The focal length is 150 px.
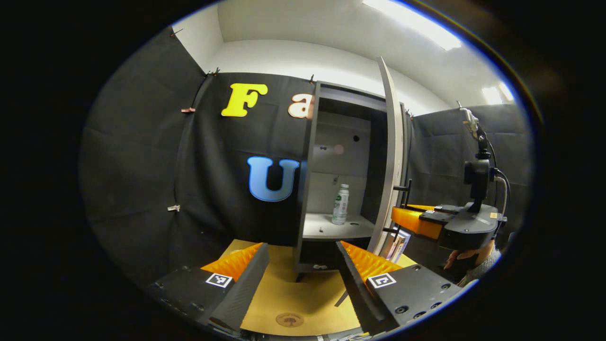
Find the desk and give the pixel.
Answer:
(284, 289)

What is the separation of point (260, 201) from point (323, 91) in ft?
2.556

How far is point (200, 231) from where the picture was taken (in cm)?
84.0

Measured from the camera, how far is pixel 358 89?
0.494 meters

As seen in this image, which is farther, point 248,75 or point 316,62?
point 316,62

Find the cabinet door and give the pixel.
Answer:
(392, 156)

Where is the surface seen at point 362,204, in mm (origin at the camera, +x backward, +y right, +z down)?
(-799, 350, 209)

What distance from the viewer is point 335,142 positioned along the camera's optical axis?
78.5 centimetres

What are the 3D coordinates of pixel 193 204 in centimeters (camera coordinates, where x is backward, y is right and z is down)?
(-81.3, -72.5, 24.5)

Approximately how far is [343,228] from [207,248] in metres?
1.017

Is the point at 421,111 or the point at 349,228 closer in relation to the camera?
the point at 349,228

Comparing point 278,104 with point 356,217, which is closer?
point 356,217

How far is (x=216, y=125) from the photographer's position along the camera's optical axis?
2.778ft

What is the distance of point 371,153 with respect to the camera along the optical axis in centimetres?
77.2

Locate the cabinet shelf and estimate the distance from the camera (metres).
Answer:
(322, 227), 0.580 metres

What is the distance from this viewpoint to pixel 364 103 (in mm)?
512

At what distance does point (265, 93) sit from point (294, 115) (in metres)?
0.286

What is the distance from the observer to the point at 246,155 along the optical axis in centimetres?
90.0

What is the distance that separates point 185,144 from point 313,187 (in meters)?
0.870

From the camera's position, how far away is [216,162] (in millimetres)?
856
